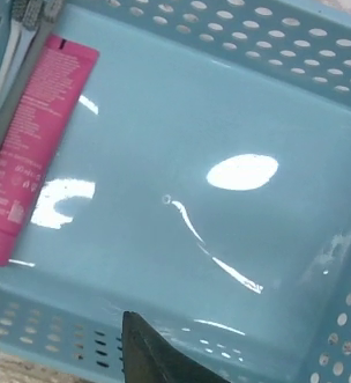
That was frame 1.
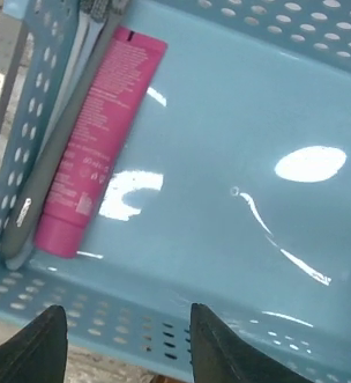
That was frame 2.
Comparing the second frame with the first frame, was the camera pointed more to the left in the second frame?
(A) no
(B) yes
(B) yes
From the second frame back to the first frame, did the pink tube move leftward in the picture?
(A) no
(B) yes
(B) yes
